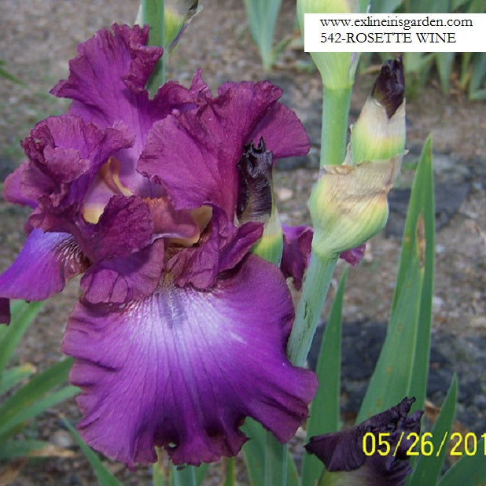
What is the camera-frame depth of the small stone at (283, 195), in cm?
91.6
